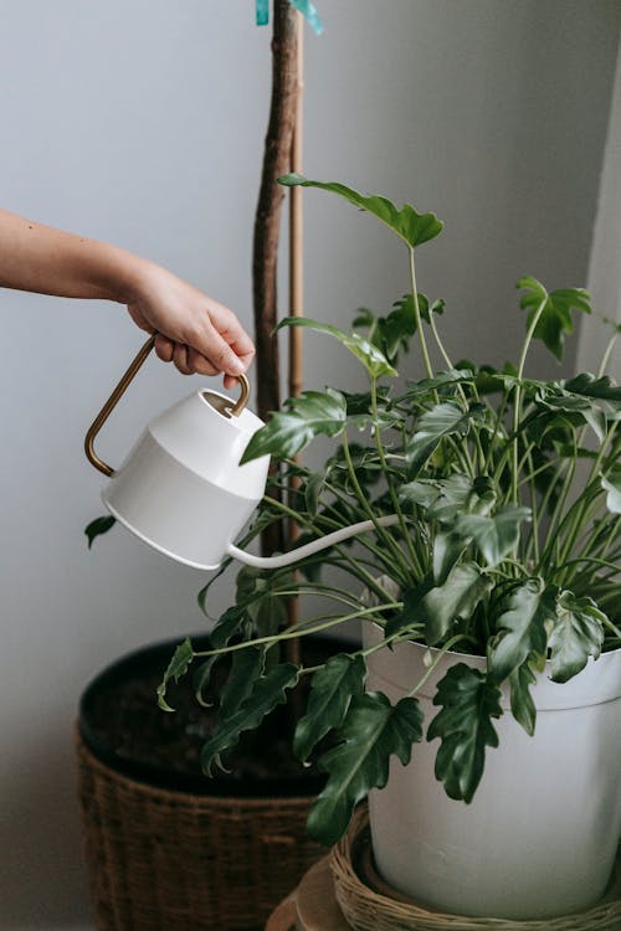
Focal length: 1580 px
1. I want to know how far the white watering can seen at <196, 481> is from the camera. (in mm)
Somewhere near 1448mm.
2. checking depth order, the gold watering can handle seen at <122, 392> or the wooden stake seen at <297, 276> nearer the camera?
That would be the gold watering can handle.
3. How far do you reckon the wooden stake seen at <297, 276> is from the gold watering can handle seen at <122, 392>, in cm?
Roughly 45.1cm.
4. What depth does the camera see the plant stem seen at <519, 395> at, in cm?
The camera is 154.4cm from the plant stem seen at <519, 395>.
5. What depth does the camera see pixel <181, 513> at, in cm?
Estimated at 145.4cm.
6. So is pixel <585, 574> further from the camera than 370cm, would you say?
no
